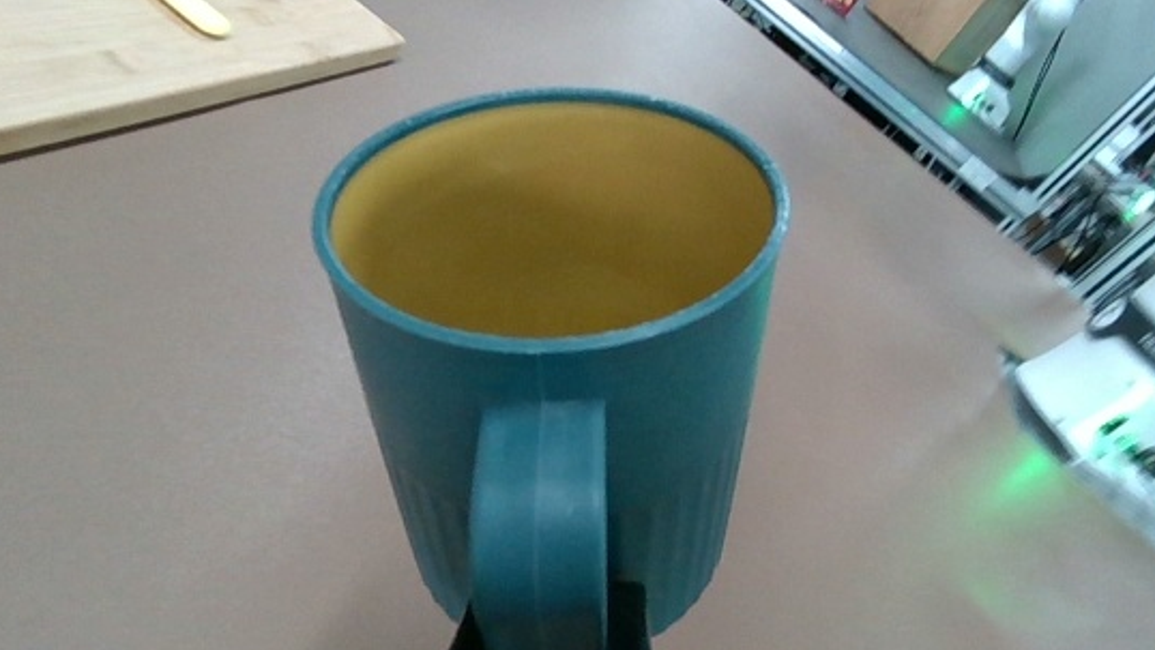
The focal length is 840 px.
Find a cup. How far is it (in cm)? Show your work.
Position in the image: (548, 258)
Endpoints: (511, 93), (677, 619)
Span in pixels = sqrt((677 - 511)^2 + (619 - 93)^2) = 552 px
True span ≈ 10.6 cm
Distance from the camera = focal length * true span / span in pixels = 840 * 10.6 / 552 = 16.1 cm
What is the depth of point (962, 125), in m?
2.066
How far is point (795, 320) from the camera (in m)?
0.676
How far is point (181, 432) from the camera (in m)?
0.299
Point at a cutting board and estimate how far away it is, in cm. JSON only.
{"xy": [41, 48], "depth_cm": 38.3}
